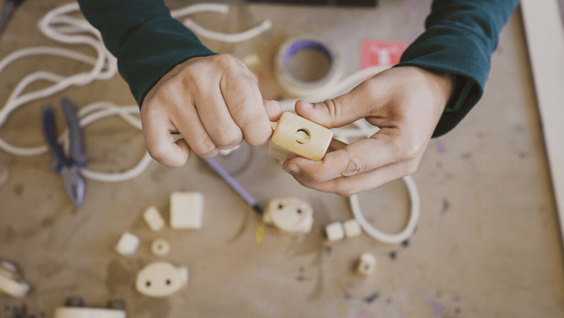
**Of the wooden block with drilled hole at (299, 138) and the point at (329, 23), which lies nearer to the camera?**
The wooden block with drilled hole at (299, 138).

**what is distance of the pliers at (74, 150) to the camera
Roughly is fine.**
21 in.

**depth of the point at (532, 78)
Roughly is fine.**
23 in.

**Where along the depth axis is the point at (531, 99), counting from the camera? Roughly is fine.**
22 in.

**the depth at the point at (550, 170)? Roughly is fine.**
21 in.

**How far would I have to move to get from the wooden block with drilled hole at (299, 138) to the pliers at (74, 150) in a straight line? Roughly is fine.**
13 in.

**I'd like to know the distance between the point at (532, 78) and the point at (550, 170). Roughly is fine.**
5 in.

